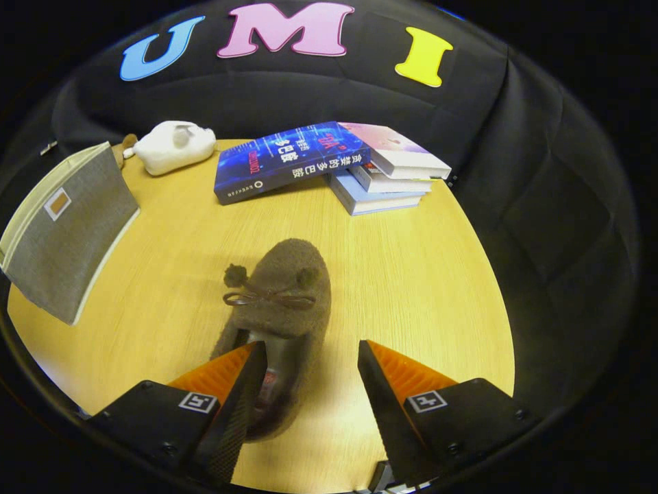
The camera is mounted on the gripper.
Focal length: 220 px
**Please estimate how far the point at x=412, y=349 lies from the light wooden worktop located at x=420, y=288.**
10.0 centimetres

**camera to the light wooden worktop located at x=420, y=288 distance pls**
29.3 centimetres

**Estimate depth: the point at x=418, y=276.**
30.5 centimetres

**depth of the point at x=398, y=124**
60.1 centimetres

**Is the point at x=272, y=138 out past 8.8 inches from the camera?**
yes

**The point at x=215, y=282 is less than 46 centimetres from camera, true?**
yes

